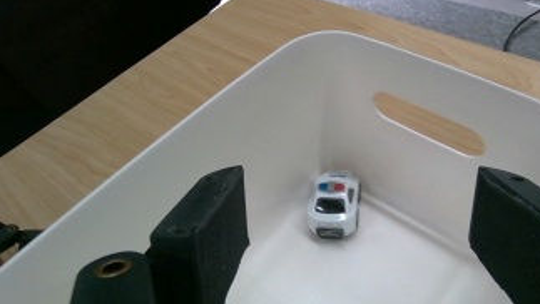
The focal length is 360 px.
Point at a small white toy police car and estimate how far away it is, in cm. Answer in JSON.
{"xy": [333, 211], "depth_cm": 28.6}
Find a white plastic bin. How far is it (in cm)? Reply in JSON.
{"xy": [383, 299], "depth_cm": 27.1}
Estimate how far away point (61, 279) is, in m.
0.177
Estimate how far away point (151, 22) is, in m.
1.185
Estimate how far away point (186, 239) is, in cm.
6.7
